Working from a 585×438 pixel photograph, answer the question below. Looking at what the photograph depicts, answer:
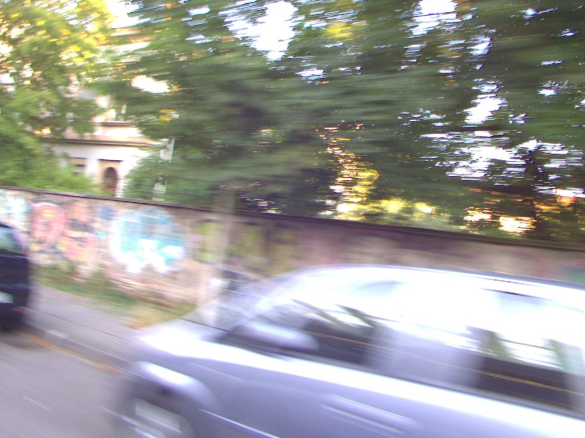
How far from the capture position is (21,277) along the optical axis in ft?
19.6

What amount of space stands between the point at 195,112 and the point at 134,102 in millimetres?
961

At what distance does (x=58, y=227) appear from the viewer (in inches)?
456

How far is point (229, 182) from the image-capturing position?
20.6 feet

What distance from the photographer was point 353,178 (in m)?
13.2

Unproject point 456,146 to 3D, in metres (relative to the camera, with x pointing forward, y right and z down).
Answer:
(6.08, 2.13, -0.90)

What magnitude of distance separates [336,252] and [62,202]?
765 cm

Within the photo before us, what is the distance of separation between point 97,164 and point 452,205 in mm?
18606

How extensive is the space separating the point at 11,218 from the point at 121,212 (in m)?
4.43

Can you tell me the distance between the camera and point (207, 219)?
916 cm

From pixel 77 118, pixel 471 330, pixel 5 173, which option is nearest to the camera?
pixel 471 330

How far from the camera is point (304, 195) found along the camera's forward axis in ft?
37.2

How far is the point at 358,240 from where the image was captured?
7.50 m

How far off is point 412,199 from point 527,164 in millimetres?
2792

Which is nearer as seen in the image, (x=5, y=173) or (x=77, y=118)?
(x=5, y=173)

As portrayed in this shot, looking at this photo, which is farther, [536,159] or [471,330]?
[536,159]

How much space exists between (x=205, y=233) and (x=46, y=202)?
544cm

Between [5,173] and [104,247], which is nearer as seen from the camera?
[104,247]

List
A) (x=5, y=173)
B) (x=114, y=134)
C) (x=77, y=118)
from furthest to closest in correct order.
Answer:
(x=114, y=134), (x=77, y=118), (x=5, y=173)

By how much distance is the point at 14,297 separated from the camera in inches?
229

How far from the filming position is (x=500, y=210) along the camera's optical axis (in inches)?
475

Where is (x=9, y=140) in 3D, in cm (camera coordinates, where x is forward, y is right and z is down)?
(1421, -852, -226)

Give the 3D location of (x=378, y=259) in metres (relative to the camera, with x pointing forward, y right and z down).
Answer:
(7.25, 1.35, 0.61)
